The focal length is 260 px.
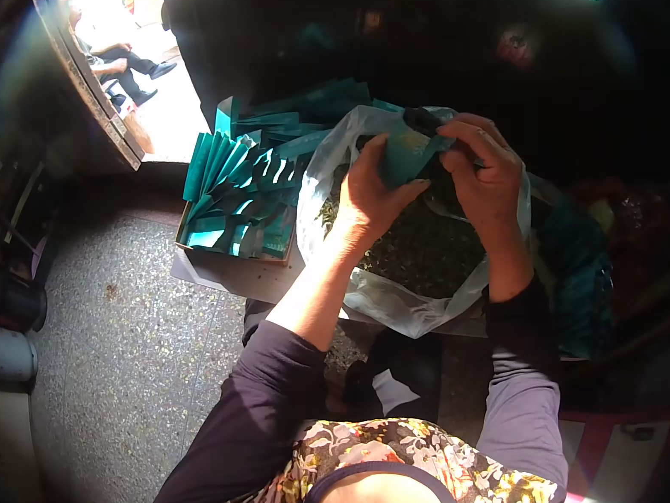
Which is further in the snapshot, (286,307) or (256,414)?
(286,307)

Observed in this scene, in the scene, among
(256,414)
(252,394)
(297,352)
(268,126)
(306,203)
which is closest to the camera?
(256,414)

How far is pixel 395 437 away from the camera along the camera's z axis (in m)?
0.231

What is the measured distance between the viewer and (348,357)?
2.966 feet

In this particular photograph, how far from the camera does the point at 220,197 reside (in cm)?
36.4

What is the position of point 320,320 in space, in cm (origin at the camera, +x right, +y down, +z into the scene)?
(-1.5, 7.5, 27.9)

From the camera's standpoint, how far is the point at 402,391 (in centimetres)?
41.0

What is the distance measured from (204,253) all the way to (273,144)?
0.241 meters

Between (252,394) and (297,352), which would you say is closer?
(252,394)

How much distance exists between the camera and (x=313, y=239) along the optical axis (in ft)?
1.171

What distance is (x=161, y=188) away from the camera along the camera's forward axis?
80.95 inches

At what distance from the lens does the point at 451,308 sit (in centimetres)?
35.6

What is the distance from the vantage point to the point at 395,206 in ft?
0.916

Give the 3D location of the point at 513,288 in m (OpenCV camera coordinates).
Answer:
(0.183, 0.038, 0.222)

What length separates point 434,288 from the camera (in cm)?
37.7

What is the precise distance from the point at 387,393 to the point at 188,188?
20.55 inches

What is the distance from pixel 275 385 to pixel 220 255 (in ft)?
0.887

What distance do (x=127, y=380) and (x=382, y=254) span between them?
1.230 metres

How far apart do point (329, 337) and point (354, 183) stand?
176mm

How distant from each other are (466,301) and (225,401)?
0.353m

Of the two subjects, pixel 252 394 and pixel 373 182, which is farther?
pixel 373 182

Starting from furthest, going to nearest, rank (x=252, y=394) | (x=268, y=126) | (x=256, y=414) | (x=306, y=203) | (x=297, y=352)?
(x=268, y=126)
(x=306, y=203)
(x=297, y=352)
(x=252, y=394)
(x=256, y=414)

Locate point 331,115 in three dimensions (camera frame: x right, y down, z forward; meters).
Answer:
(-0.006, -0.272, 0.478)
